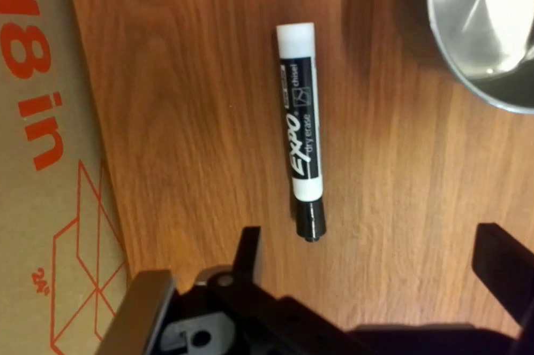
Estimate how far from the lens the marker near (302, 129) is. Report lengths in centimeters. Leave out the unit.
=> 20.1
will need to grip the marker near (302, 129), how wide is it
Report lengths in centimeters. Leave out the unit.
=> 1.7
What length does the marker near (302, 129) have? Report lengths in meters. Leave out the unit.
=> 0.117
